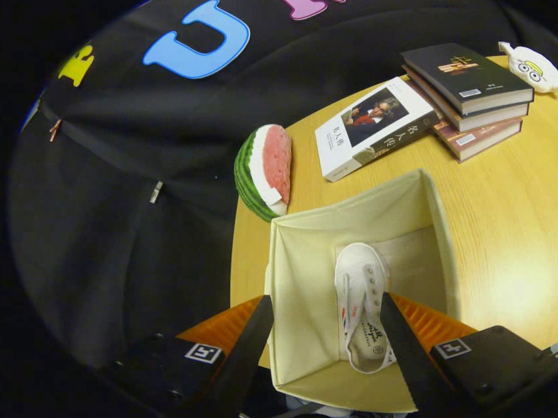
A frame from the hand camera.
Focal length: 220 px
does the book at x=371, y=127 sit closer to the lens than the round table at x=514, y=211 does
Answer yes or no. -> No
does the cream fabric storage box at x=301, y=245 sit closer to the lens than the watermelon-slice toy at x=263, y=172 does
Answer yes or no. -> Yes
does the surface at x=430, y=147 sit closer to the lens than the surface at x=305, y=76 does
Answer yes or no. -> Yes
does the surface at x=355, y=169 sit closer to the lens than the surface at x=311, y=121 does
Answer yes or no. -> Yes
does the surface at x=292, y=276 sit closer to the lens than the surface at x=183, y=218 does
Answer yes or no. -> Yes
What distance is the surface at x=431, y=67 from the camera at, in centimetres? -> 24.6 cm
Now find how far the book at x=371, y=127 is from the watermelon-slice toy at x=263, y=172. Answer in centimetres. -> 25.5 cm
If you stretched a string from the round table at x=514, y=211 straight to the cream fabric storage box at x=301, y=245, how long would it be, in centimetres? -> 34.5 cm
